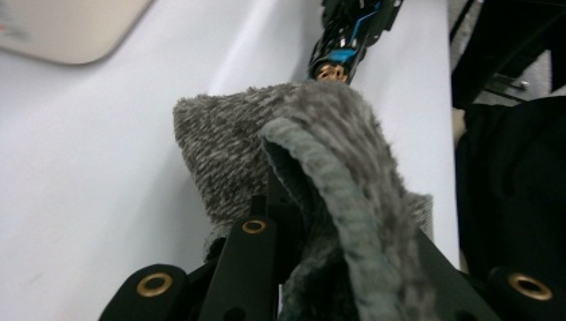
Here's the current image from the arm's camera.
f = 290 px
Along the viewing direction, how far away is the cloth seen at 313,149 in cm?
approximately 6.8 centimetres
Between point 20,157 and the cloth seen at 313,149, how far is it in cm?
approximately 22.2 centimetres
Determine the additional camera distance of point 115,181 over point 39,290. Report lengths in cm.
approximately 3.3 centimetres
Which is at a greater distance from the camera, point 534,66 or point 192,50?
point 534,66
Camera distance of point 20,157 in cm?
approximately 19.4 centimetres
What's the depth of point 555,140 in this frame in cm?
approximately 30.9 centimetres
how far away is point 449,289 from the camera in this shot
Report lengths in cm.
approximately 5.7 centimetres
